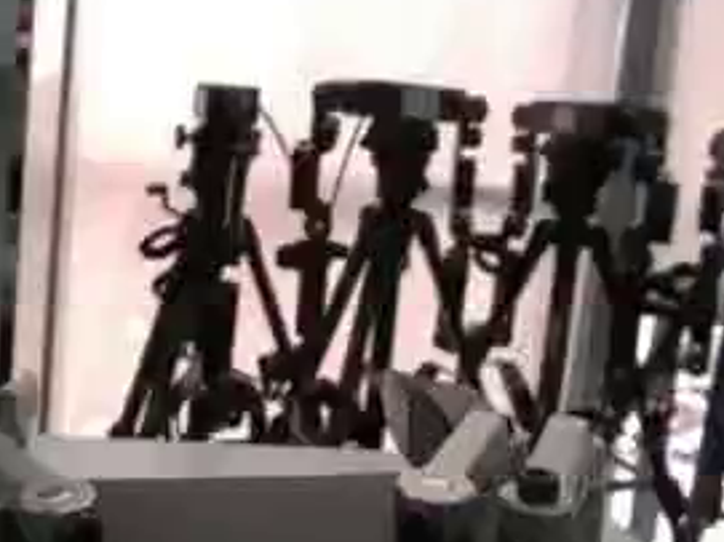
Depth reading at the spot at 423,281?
Around 141 cm
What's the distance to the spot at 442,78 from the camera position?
Around 170 cm
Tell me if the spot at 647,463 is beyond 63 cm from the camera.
Yep
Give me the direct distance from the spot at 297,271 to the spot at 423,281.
Around 27 cm
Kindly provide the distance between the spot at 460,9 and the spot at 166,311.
Around 87 cm
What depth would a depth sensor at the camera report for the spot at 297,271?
Around 120 cm
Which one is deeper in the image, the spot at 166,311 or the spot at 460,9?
The spot at 460,9
